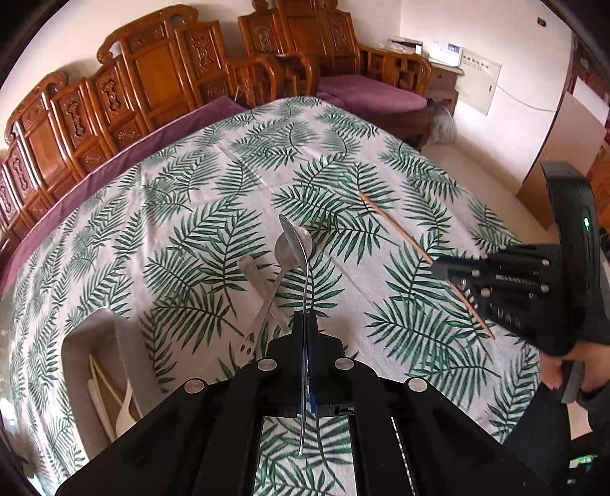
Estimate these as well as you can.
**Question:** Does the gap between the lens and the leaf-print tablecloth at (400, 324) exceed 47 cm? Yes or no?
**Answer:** no

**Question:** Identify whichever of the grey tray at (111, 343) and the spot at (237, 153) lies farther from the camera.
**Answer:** Probably the spot at (237, 153).

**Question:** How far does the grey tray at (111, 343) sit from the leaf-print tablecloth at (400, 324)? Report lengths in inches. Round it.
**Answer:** The distance is about 14 in.

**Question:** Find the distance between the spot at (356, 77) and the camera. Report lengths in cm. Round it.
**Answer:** It's roughly 103 cm from the lens.

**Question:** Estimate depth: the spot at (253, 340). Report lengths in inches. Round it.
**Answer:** It's roughly 9 in from the lens.

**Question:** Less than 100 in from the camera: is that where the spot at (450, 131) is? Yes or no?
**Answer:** yes

